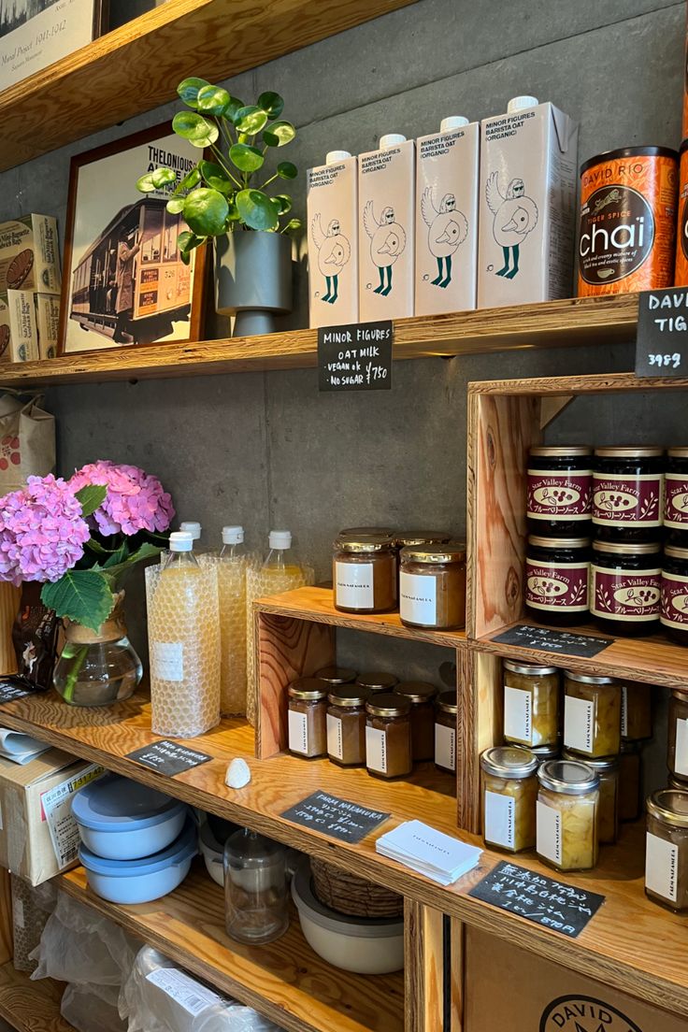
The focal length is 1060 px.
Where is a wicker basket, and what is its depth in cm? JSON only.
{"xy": [352, 893], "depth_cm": 137.6}
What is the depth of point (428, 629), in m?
1.25
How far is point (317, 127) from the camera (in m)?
1.53
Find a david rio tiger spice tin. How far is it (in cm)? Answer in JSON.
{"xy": [627, 221], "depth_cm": 107.9}
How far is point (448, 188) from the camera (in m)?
1.24
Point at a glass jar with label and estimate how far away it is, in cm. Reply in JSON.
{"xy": [567, 815], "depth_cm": 113.3}
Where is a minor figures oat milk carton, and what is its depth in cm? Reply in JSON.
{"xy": [527, 205], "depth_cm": 118.0}
